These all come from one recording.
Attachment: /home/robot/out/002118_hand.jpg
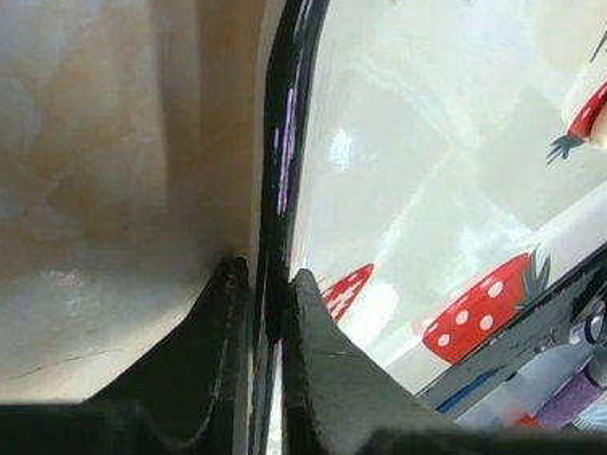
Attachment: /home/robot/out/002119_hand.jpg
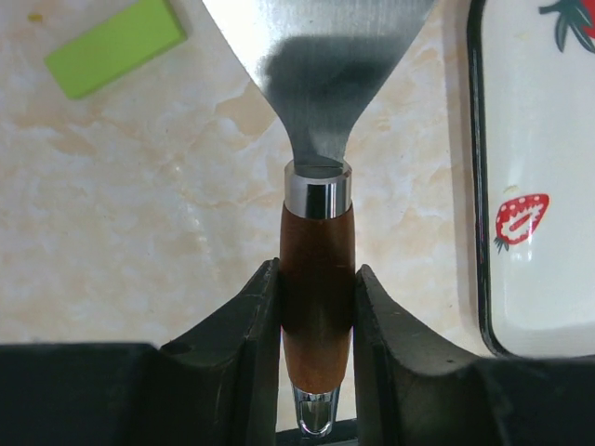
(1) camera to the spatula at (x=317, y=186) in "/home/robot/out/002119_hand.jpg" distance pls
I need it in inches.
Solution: Roughly 4.3 inches.
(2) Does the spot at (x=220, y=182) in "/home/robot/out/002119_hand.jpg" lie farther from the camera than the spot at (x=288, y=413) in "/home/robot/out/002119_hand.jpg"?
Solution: no
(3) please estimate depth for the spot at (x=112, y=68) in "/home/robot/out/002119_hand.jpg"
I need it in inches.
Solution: The spot at (x=112, y=68) in "/home/robot/out/002119_hand.jpg" sits about 8.8 inches away.
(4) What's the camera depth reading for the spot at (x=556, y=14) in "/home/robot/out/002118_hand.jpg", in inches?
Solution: It's 6.4 inches away.
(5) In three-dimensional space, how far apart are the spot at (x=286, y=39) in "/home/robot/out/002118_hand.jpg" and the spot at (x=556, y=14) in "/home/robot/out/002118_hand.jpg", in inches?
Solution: approx 3.4 inches
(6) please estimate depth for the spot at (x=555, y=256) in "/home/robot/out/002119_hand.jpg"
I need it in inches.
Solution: I'd estimate 10.1 inches.
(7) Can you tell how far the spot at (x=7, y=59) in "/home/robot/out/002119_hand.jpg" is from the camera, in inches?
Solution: I'd estimate 9.3 inches.
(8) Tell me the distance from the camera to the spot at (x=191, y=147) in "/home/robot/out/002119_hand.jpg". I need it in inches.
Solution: About 9.8 inches.
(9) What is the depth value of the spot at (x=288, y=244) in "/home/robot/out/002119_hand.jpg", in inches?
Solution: 4.8 inches from the camera.
